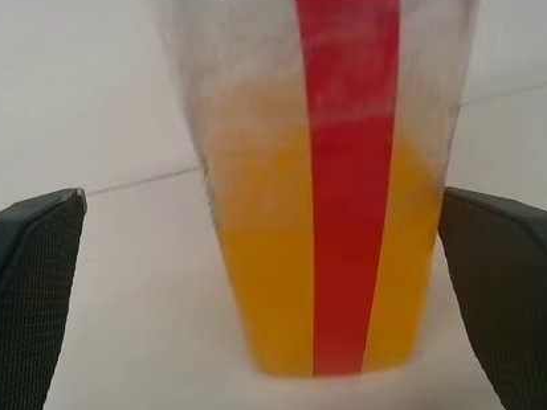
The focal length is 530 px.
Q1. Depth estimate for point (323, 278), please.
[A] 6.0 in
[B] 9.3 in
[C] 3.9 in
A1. [C]

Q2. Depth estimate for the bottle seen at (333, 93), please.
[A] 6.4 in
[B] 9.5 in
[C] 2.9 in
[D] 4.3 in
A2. [C]

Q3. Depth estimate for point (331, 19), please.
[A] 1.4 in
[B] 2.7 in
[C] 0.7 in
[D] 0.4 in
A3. [B]

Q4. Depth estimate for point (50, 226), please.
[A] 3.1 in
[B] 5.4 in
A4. [A]

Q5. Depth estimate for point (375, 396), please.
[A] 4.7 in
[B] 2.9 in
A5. [A]

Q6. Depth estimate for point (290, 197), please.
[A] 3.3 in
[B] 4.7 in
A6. [A]

